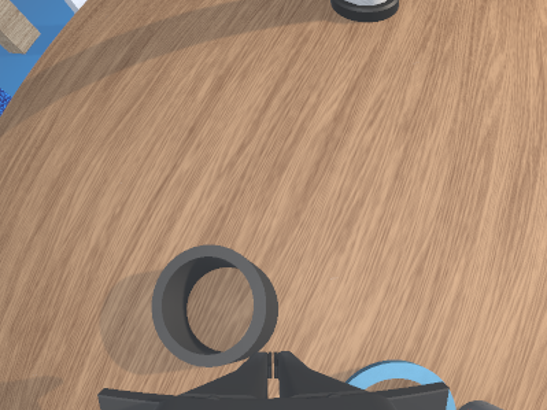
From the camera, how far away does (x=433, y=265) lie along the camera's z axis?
10.87 inches

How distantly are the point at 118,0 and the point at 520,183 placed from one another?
668 millimetres

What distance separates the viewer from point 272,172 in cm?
33.6

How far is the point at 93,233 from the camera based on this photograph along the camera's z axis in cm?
35.5

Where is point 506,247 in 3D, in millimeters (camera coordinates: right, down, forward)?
(209, 36, 266)

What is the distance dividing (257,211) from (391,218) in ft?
0.400

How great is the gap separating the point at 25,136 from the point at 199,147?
0.323m

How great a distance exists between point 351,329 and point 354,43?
0.310 m

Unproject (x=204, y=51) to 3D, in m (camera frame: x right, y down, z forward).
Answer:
(-0.087, -0.197, 0.415)

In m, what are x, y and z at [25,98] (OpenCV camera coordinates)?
(-0.428, -0.190, 0.486)

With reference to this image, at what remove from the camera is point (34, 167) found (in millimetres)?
416

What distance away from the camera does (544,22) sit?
1.112ft

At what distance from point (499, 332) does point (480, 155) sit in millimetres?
166

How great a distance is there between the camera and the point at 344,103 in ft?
1.139

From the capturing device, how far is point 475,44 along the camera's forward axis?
1.130 ft

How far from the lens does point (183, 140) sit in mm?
371

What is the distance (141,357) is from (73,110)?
0.352 m

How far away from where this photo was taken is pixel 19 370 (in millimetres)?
316
